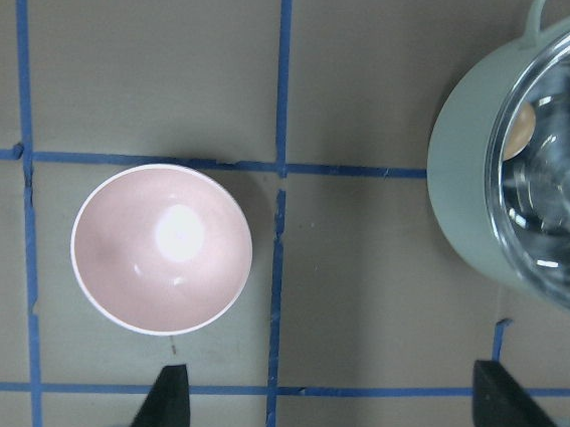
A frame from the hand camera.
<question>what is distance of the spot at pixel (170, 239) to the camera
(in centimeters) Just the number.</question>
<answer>45.4</answer>
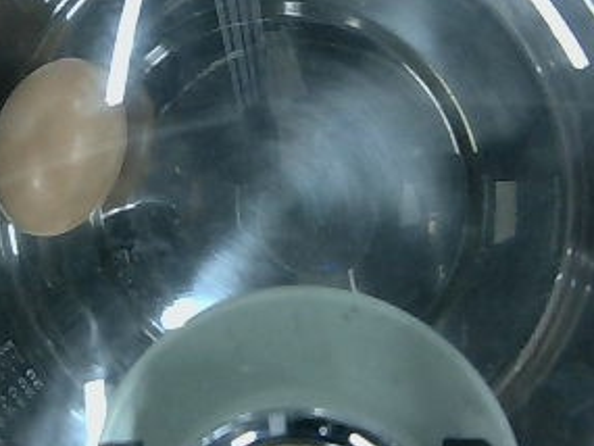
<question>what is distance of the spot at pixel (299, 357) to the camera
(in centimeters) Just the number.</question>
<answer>15.9</answer>
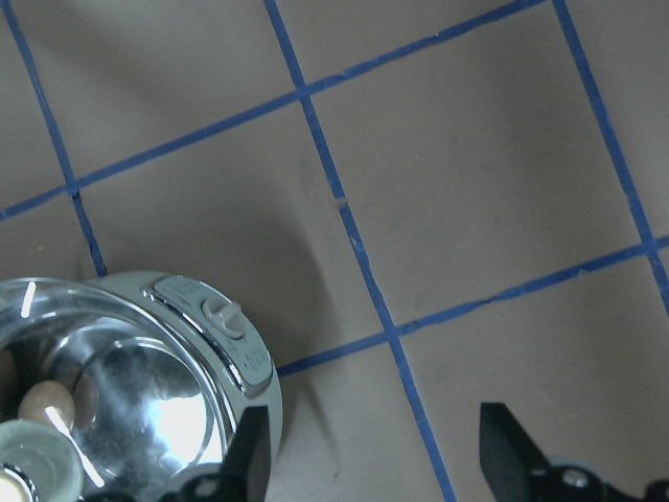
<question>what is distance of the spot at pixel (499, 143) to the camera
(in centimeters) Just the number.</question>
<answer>43.1</answer>
